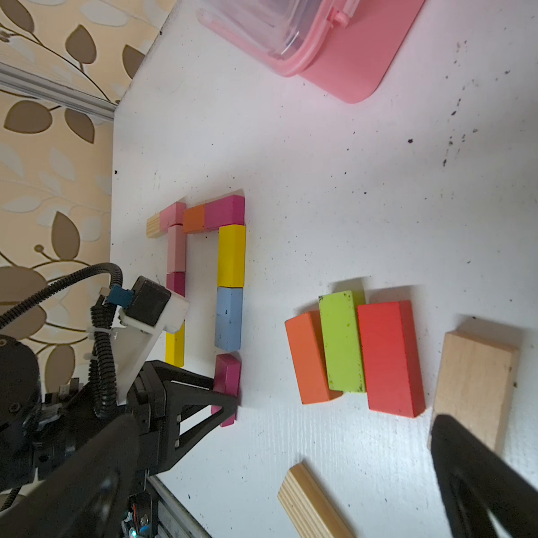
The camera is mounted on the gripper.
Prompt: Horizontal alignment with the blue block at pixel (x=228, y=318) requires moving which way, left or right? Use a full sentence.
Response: From the hand's current position, the blue block at pixel (x=228, y=318) is to the left.

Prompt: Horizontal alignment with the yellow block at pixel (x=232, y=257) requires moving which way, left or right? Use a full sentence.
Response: From the hand's current position, the yellow block at pixel (x=232, y=257) is to the left.

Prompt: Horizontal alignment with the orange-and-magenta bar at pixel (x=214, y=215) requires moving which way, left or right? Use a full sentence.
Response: From the hand's current position, the orange-and-magenta bar at pixel (x=214, y=215) is to the left.

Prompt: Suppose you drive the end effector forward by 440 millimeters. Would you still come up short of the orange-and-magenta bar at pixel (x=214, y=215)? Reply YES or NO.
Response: NO

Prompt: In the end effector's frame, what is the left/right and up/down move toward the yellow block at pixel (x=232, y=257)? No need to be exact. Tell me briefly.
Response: You'd move 5 centimeters left and 4 centimeters down.

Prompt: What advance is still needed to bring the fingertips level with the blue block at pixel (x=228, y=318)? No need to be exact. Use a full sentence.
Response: Depth-wise, along the approach, the blue block at pixel (x=228, y=318) lies in front of the fingers by 19 centimeters.

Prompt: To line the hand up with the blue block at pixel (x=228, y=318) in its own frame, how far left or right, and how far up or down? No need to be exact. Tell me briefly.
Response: Move the gripper 5 centimeters left and 9 centimeters down.

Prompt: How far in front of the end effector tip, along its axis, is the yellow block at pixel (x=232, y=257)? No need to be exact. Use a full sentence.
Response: The yellow block at pixel (x=232, y=257) lies ahead of the gripper tips, along the gripper axis, by 21 centimeters.

